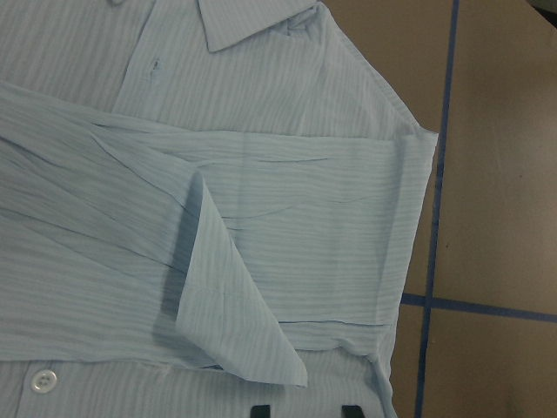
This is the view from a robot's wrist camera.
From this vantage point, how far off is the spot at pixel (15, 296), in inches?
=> around 8.1 inches
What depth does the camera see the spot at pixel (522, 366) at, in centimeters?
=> around 46.4 centimeters
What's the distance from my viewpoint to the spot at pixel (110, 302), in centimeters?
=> around 22.9 centimeters
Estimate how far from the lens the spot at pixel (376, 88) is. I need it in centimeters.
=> around 36.1 centimeters
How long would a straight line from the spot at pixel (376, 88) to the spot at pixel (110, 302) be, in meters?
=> around 0.277 meters
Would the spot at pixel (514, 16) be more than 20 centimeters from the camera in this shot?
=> yes
